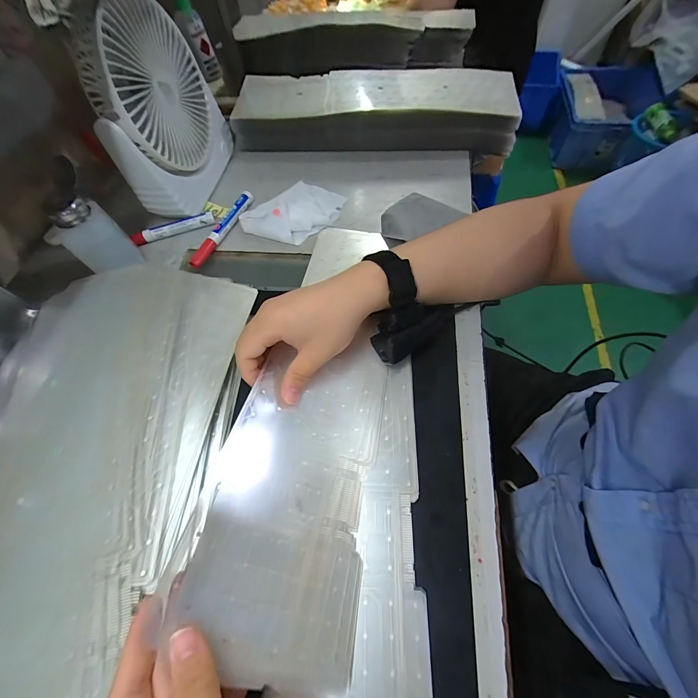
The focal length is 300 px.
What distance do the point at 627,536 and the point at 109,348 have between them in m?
0.502

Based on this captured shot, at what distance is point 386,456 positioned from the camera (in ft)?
0.879

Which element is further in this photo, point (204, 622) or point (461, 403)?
point (461, 403)

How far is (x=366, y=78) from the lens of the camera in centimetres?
47.7

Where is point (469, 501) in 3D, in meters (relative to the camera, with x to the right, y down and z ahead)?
(0.101, 0.128, 0.254)

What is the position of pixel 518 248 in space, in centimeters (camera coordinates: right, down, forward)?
(16.4, -9.7, 29.3)

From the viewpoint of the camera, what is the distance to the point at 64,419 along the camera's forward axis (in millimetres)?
259

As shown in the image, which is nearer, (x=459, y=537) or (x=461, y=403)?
(x=459, y=537)

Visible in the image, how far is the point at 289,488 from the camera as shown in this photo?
0.248m

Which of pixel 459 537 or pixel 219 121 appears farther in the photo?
pixel 219 121

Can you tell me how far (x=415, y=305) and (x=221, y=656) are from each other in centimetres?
28.5

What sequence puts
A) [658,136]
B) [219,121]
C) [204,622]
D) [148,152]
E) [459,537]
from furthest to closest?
[658,136] > [219,121] > [148,152] > [459,537] > [204,622]

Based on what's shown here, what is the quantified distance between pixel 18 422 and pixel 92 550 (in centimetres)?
14.1

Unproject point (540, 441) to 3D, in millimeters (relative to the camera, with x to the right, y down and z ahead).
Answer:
(257, 124, 408)

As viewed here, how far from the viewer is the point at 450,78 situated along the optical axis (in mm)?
453

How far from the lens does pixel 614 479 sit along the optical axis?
0.992 ft

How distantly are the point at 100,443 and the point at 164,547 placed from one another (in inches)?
3.95

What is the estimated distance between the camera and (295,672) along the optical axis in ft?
0.637

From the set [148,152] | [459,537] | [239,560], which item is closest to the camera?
[239,560]

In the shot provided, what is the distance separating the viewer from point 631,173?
0.252 metres

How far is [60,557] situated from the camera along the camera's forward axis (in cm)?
21.6

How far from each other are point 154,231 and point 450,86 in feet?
1.562

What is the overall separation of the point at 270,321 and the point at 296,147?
0.396m
